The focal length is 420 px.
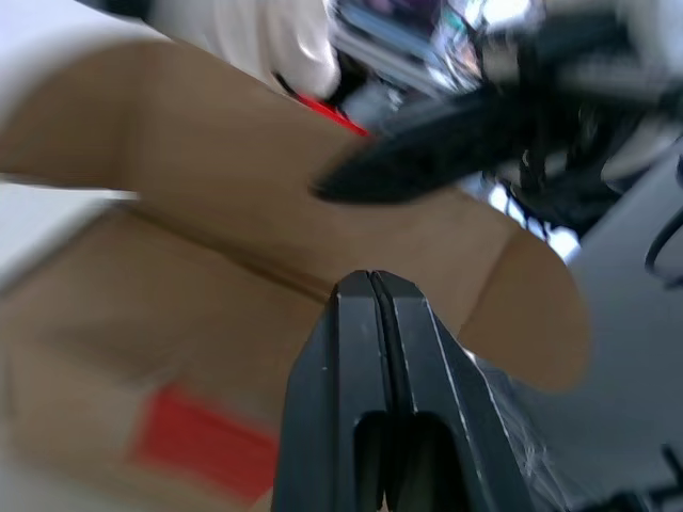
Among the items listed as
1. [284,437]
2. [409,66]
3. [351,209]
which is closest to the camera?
[284,437]

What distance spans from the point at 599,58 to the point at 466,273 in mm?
98

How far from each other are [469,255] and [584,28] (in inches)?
3.77

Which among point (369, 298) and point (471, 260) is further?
point (471, 260)

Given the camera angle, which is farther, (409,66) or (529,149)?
(409,66)

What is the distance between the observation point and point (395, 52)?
91.5cm

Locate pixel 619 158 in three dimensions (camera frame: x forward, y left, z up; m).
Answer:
(0.146, -0.099, 0.035)

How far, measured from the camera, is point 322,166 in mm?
169

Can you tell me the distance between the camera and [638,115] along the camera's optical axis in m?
0.135

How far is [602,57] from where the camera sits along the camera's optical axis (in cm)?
13.7

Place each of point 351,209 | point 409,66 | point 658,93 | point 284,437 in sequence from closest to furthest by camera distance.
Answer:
point 284,437 < point 658,93 < point 351,209 < point 409,66

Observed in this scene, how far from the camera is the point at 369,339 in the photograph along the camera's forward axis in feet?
0.213

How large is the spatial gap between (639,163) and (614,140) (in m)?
0.012

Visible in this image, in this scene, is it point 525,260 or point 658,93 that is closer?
point 658,93

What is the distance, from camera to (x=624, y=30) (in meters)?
0.136

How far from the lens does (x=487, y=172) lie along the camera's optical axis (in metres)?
0.168

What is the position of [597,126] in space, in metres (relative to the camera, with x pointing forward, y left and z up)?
(0.144, -0.090, 0.046)

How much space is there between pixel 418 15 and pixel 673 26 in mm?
931

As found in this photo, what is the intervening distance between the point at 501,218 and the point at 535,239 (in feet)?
0.056

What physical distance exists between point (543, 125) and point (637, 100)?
2.9 cm

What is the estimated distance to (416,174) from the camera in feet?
0.528

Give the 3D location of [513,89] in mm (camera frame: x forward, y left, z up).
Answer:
(151, -63, 61)

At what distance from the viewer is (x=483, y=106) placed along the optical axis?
0.152 metres
